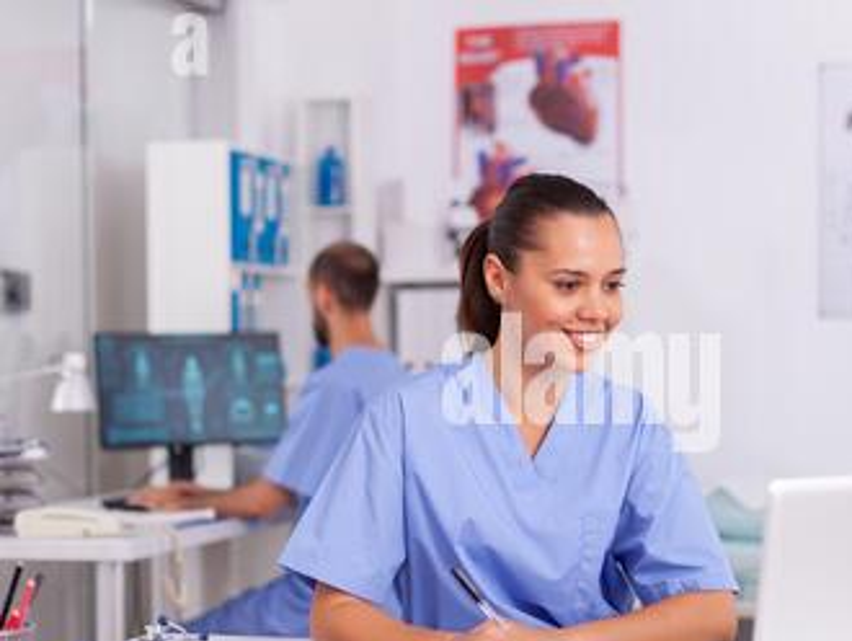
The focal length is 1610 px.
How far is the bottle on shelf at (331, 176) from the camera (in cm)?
473.8
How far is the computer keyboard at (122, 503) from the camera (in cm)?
375.2
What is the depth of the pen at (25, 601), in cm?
158.0
